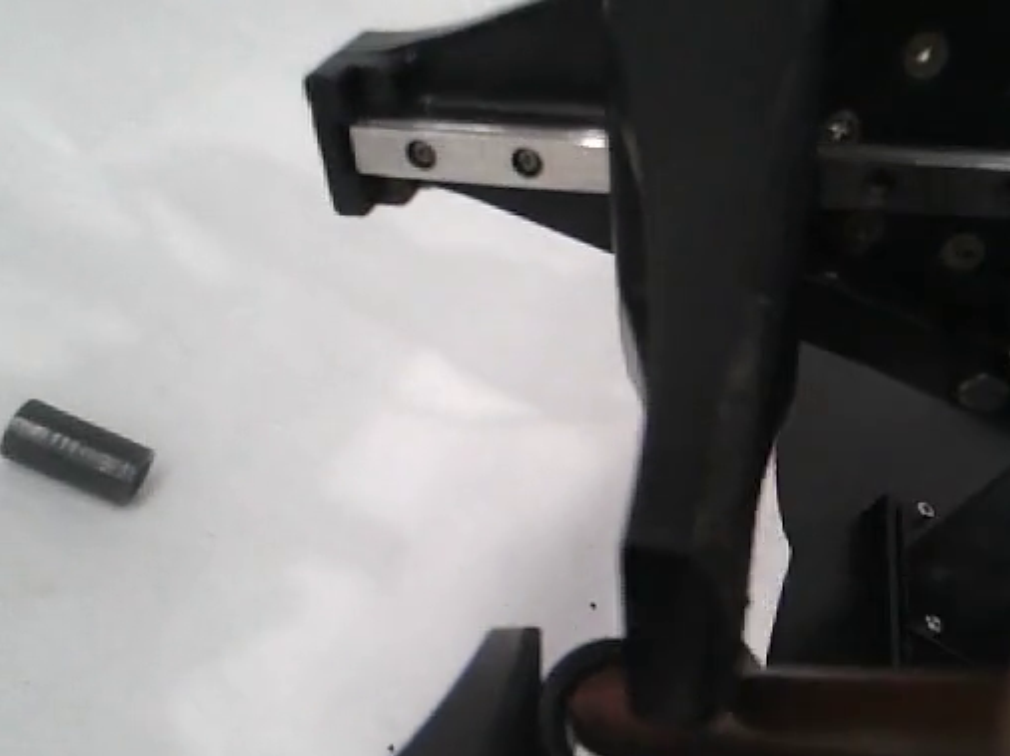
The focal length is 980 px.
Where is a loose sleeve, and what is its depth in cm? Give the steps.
Position in the image: (76, 449)
Edges: (63, 481), (89, 423)
Span in pixels = sqrt((89 - 63)^2 + (481 - 423)^2) = 64 px
Actual span: about 1.6 cm
Depth = focal length * actual span / span in pixels = 980 * 1.6 / 64 = 24.5 cm
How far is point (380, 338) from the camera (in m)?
0.35
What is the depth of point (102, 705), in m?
0.23
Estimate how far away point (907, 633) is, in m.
0.38
